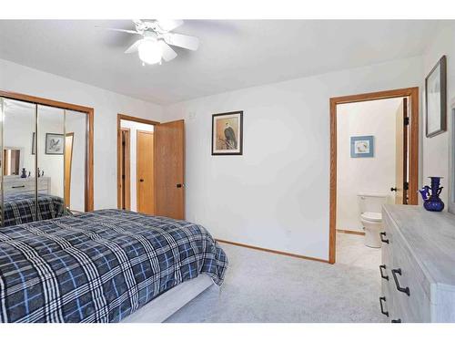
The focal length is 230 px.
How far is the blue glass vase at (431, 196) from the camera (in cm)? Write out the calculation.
Edges: (432, 176), (432, 211)
Physical span ~ 23.1 cm
Span in the image = 211 - 176 = 35 px
Distance from the camera = focal length * physical span / span in the image = 230 * 23.1 / 35 = 151.8 cm
